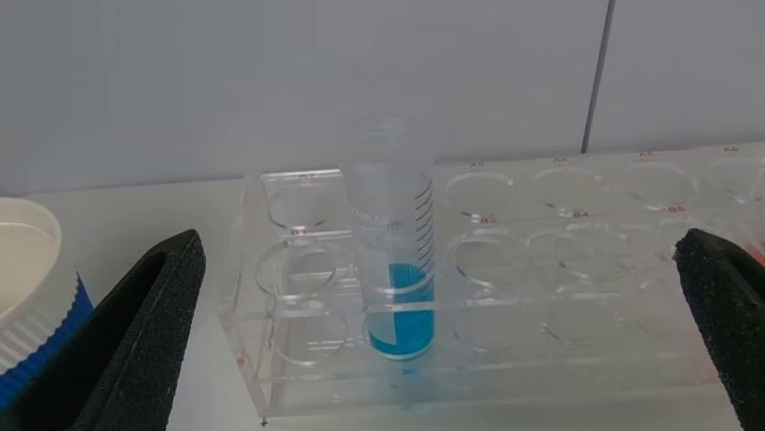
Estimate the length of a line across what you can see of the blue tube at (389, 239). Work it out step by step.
Physical size ≈ 2.6 cm
Edges: (356, 240), (433, 238)
Apparent size = √((433 − 356)² + (240 − 238)²) = 77 px
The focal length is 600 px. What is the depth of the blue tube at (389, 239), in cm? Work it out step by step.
Depth = focal length × physical size ÷ apparent size = 600 × 2.6 ÷ 77 = 20.3 cm
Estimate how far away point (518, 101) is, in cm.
35.8
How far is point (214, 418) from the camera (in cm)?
29.0
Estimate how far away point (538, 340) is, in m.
0.303
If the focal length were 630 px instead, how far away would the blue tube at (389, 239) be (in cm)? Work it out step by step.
Depth = focal length × physical size ÷ apparent size = 630 × 2.6 ÷ 77 = 21.3 cm
